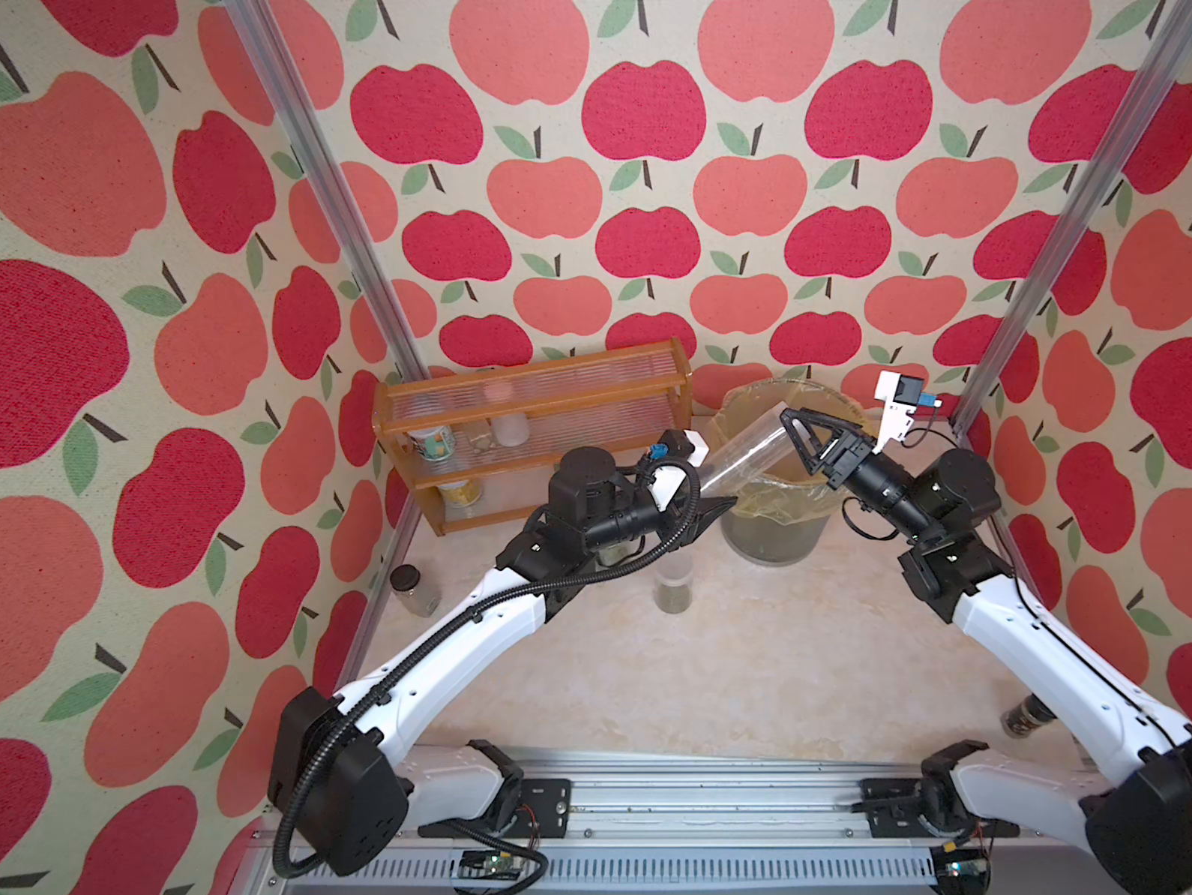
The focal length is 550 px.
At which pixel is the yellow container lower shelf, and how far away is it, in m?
(459, 494), 1.038 m
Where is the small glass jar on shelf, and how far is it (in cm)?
(483, 447), 96.5 cm
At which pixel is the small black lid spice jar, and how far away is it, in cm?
(423, 600), 91.0 cm
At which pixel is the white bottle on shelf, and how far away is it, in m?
(512, 430), 0.969 m
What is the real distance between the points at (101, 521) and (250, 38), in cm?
63.4
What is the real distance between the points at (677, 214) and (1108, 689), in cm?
85.4
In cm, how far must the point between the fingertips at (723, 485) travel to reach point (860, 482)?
16.5
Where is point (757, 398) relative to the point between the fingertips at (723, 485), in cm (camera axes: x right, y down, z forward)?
7.9, -13.9, 22.6
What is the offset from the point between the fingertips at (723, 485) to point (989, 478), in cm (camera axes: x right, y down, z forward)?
23.9, -1.2, -16.5
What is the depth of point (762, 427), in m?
0.654
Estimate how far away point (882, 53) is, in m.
0.771
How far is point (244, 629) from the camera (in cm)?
69.1
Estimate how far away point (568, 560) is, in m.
0.557
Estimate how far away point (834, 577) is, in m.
0.982
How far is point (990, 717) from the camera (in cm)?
83.4
